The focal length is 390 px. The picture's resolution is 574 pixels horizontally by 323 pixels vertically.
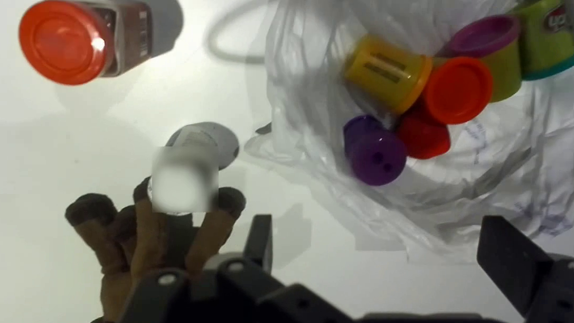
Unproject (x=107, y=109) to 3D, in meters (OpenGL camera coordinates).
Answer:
(-0.152, 0.044, -0.339)

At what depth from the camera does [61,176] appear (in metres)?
0.360

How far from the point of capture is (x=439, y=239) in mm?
288

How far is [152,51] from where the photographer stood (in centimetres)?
32.2

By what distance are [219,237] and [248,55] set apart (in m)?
0.160

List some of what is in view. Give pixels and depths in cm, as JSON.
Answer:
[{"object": "magenta lid", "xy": [486, 35], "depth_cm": 30.4}]

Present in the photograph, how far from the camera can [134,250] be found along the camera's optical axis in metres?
0.326

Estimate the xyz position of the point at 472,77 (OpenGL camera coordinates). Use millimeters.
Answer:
(141, 64, -291)

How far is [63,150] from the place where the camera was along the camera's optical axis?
35.1 centimetres

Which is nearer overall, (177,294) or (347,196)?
(177,294)

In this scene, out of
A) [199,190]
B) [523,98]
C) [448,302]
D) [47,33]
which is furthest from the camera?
[448,302]

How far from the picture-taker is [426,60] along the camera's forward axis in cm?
29.9

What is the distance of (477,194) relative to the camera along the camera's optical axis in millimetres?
370

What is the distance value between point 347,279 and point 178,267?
190mm

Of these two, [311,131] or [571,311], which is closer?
[571,311]

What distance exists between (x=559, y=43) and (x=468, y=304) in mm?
311

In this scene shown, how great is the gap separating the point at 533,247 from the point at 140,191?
1.010 ft

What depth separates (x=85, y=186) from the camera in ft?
1.200
